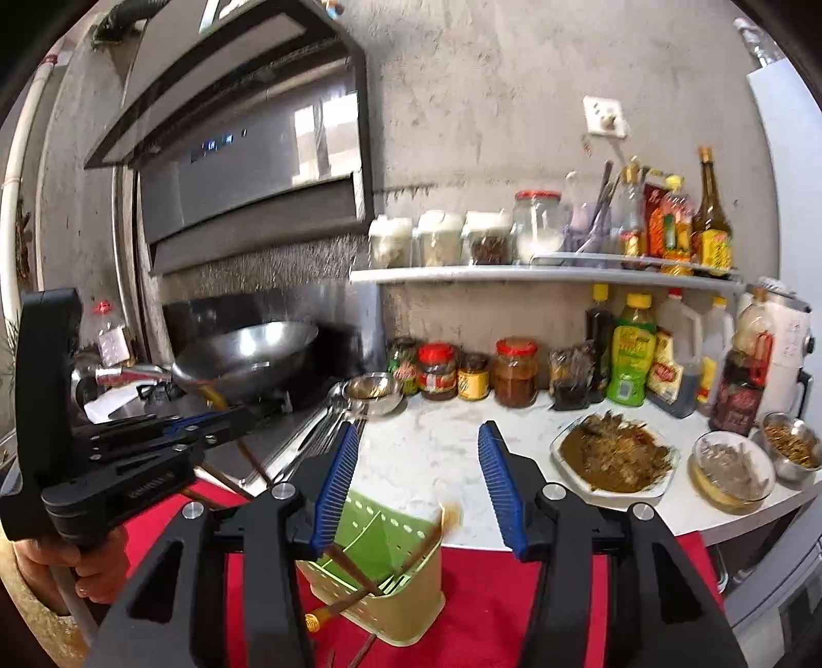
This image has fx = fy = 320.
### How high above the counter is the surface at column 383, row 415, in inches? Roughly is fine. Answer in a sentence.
The surface at column 383, row 415 is 0 inches above the counter.

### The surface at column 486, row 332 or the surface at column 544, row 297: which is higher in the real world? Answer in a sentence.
Of the surface at column 486, row 332 and the surface at column 544, row 297, the surface at column 544, row 297 is higher.

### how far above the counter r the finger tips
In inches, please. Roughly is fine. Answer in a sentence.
To bring its tips level with the counter, the hand must descend 10 inches.

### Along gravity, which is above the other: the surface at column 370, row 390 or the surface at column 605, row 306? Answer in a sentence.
The one that's higher is the surface at column 605, row 306.

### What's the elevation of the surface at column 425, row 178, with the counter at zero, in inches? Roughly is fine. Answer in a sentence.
Relative to the counter, the height of the surface at column 425, row 178 is 19 inches.

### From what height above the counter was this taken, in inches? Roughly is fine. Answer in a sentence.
The camera is 13 inches above the counter.

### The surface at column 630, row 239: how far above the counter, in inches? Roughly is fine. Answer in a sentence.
Measured up from the counter, the surface at column 630, row 239 is at 14 inches.

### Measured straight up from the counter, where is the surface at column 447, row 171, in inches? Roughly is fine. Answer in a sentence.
Relative to the counter, the height of the surface at column 447, row 171 is 19 inches.

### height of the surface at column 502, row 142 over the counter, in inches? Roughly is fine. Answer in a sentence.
Measured up from the counter, the surface at column 502, row 142 is at 22 inches.

